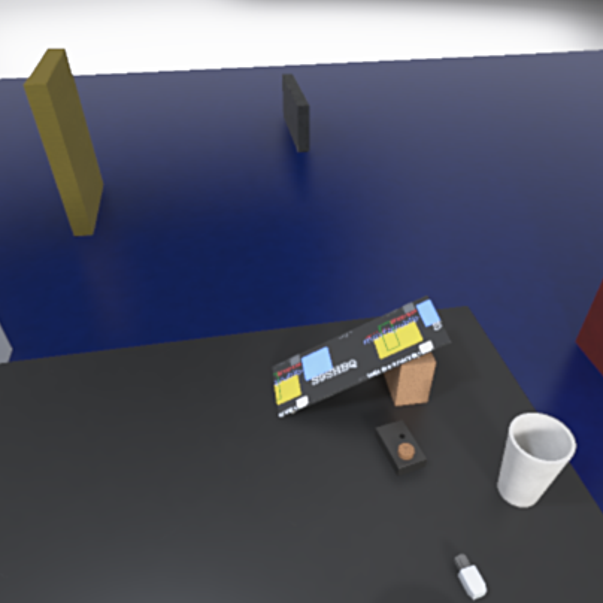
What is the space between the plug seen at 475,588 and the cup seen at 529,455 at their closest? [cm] 9.3 cm
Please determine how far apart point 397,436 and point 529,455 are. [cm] 16.6 cm
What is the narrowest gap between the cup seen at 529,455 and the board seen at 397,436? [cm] 8.4 cm
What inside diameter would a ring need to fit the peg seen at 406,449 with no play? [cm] 1.9 cm
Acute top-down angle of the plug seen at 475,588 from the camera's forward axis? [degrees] 17 degrees
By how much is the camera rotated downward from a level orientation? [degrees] 38 degrees
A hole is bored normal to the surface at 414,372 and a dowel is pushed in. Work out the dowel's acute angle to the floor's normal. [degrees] 89 degrees
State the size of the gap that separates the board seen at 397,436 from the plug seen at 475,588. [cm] 11.5 cm
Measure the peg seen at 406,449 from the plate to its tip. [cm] 0.7 cm
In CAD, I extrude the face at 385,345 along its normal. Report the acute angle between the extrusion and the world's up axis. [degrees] 26 degrees
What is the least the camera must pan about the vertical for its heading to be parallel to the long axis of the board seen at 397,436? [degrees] 19 degrees
